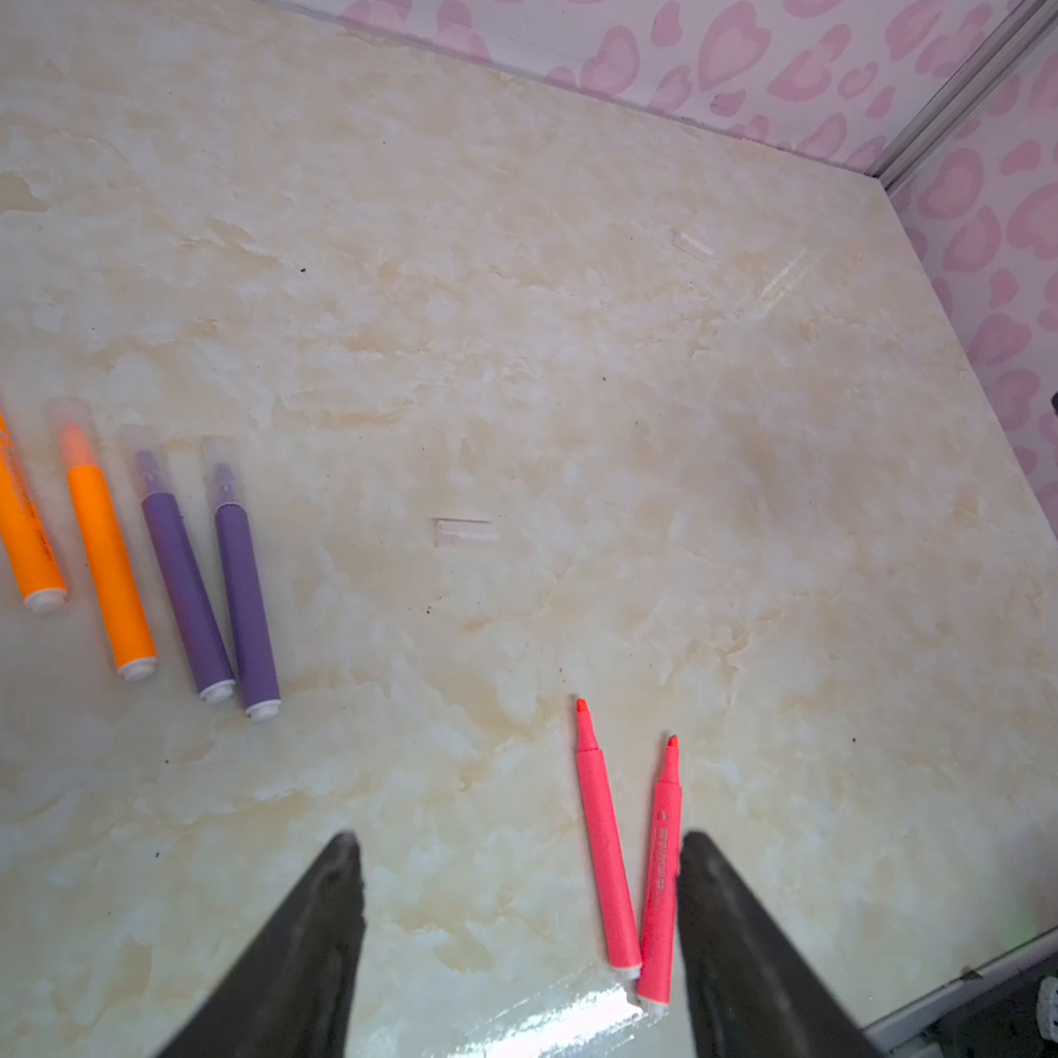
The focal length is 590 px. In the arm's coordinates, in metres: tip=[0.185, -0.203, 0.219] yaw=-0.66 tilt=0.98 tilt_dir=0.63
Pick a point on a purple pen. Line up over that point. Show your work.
Purple pen: at (258, 677)
Spot straight below the gripper: (344, 847)
Gap right in the picture ≈ -0.048 m
Gap up in the picture ≈ 0.065 m
Picture right, in the arm's axes = (cos(yaw), sin(yaw)) = (cos(-0.66), sin(-0.66)) = (0.790, -0.613)
Picture up, in the arm's axes = (-sin(yaw), cos(yaw)) = (0.613, 0.790)
Move = gap right · picture right + gap up · picture up = -0.048 · (0.790, -0.613) + 0.065 · (0.613, 0.790) = (0.002, 0.081) m
New position = tip + move = (0.185, -0.203) + (0.002, 0.081) = (0.187, -0.122) m
Distance to move = √(0.002² + 0.081²) = 0.081 m
Lined up to begin with (within 0.02 m)? 0.081 ≥ 0.02, so no
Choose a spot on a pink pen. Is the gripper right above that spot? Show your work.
Pink pen: at (664, 817)
Spot straight below the gripper: (344, 847)
Gap right in the picture ≈ 0.165 m
Gap up in the picture ≈ 0.012 m
Picture right, in the arm's axes = (cos(yaw), sin(yaw)) = (cos(-0.66), sin(-0.66)) = (0.790, -0.613)
Picture up, in the arm's axes = (-sin(yaw), cos(yaw)) = (0.613, 0.790)
Move = gap right · picture right + gap up · picture up = 0.165 · (0.790, -0.613) + 0.012 · (0.613, 0.790) = (0.138, -0.092) m
New position = tip + move = (0.185, -0.203) + (0.138, -0.092) = (0.323, -0.295) m
Distance to move = √(0.138² + (-0.092)²) = 0.166 m
Lined up (within 0.02 m)? 0.166 ≥ 0.02, so no
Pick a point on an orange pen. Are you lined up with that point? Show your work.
Orange pen: at (70, 413)
Spot straight below the gripper: (344, 847)
Gap right in the picture ≈ -0.156 m
Gap up in the picture ≈ 0.183 m
Picture right, in the arm's axes = (cos(yaw), sin(yaw)) = (cos(-0.66), sin(-0.66)) = (0.790, -0.613)
Picture up, in the arm's axes = (-sin(yaw), cos(yaw)) = (0.613, 0.790)
Move = gap right · picture right + gap up · picture up = -0.156 · (0.790, -0.613) + 0.183 · (0.613, 0.790) = (-0.011, 0.240) m
New position = tip + move = (0.185, -0.203) + (-0.011, 0.240) = (0.174, 0.037) m
Distance to move = √((-0.011)² + 0.240²) = 0.240 m
Lined up (within 0.02 m)? 0.240 ≥ 0.02, so no
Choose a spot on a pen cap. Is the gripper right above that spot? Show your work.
Pen cap: at (217, 446)
Spot straight below the gripper: (344, 847)
Gap right in the picture ≈ -0.089 m
Gap up in the picture ≈ 0.179 m
Picture right, in the arm's axes = (cos(yaw), sin(yaw)) = (cos(-0.66), sin(-0.66)) = (0.790, -0.613)
Picture up, in the arm's axes = (-sin(yaw), cos(yaw)) = (0.613, 0.790)
Move = gap right · picture right + gap up · picture up = -0.089 · (0.790, -0.613) + 0.179 · (0.613, 0.790) = (0.039, 0.196) m
New position = tip + move = (0.185, -0.203) + (0.039, 0.196) = (0.224, -0.007) m
Distance to move = √(0.039² + 0.196²) = 0.200 m
Lined up (within 0.02 m)? 0.200 ≥ 0.02, so no
